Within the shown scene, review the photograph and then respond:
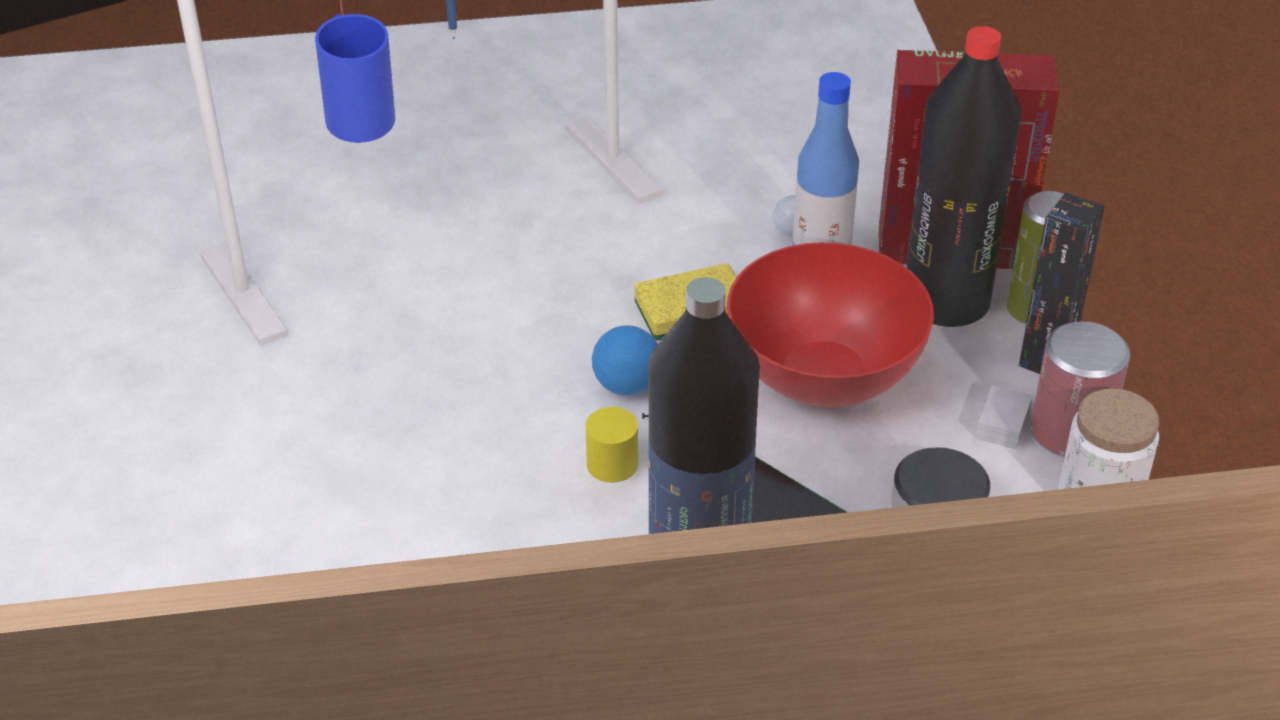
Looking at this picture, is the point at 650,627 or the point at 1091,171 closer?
the point at 650,627

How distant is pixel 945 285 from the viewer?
1.814m

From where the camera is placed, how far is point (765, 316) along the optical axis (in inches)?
71.59

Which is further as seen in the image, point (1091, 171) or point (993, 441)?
point (1091, 171)

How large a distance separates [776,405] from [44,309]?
2.439 ft

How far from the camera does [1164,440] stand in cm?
299.1

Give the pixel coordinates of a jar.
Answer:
[1110,440]

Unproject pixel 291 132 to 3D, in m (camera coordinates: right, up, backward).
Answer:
(-0.393, 0.256, -2.095)

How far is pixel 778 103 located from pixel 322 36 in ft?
1.973

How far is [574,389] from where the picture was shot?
1.785 metres

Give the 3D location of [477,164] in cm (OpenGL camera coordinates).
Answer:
(-17.9, 21.5, -205.0)

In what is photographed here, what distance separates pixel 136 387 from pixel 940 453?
0.766 meters

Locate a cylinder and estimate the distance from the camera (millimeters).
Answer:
[611, 444], 1660 millimeters

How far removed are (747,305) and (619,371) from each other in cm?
15.4

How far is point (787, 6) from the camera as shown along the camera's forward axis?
7.494ft

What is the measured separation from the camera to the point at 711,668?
1.112 metres

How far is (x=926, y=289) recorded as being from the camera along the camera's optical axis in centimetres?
182.9

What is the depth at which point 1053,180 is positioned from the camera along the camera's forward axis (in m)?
3.498

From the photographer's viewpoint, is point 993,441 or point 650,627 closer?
point 650,627
